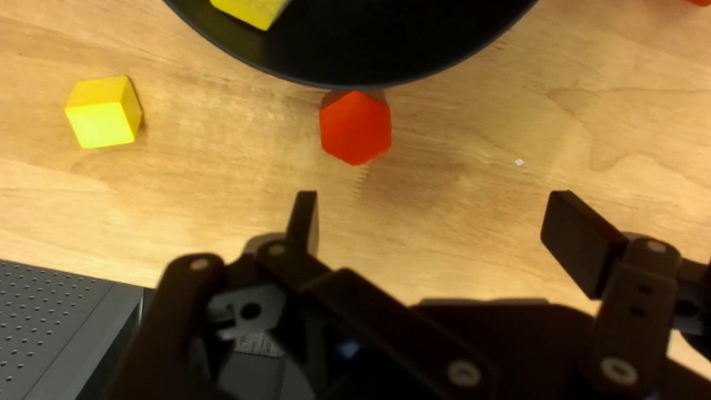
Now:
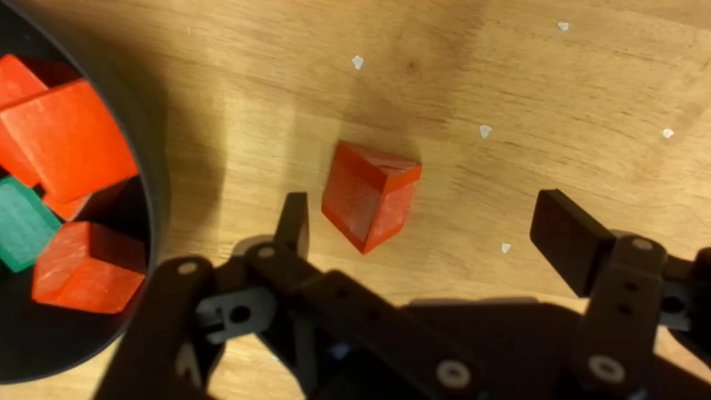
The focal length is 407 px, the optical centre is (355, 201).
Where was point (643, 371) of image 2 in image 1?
on the gripper
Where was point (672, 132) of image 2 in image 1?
out of view
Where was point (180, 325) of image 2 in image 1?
on the gripper
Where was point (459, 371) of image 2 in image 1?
on the gripper
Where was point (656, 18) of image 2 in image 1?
out of view
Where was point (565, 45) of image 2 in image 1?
out of view
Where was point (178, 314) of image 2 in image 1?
on the gripper
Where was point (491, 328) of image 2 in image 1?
on the gripper
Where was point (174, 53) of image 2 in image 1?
out of view
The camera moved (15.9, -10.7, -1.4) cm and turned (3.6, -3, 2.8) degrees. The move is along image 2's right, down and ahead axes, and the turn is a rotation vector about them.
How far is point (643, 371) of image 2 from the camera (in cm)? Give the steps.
Match in image 1: it moves with the camera, so can't triangulate
Depth ≈ 6.9 cm
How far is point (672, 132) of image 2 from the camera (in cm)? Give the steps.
Match in image 1: out of view, so can't triangulate
Depth ≈ 21.3 cm
